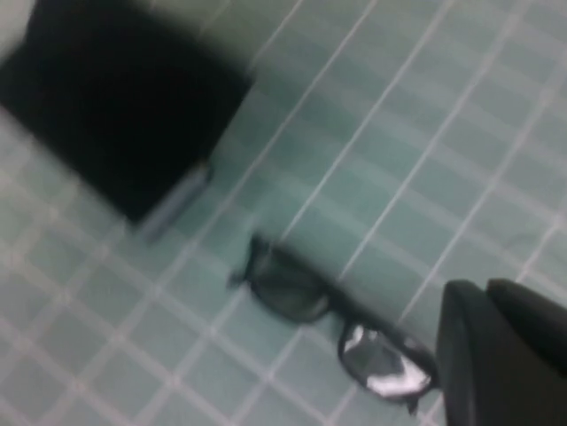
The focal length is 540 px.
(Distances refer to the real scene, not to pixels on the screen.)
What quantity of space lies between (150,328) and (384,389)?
0.162 meters

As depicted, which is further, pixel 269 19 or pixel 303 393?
pixel 269 19

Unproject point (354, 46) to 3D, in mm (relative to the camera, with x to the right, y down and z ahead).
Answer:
(58, -140, 426)

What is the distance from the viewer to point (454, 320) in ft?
0.356

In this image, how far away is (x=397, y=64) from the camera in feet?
1.378

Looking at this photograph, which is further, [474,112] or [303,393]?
[474,112]

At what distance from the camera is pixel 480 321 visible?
0.088 m

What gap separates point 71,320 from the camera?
1.222ft

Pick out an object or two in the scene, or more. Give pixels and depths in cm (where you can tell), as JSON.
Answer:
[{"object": "glasses", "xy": [337, 311]}, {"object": "case", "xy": [125, 106], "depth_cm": 36.7}]

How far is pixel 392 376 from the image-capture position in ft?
1.144

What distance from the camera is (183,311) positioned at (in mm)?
371

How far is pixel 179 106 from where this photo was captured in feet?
1.192

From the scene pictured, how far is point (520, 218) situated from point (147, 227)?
0.256 metres

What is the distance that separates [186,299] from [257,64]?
0.627 feet

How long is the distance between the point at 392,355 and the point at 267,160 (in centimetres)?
16.5

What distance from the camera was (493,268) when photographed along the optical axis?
370 mm

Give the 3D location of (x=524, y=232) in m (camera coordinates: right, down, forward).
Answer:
(0.168, 0.006, 0.376)
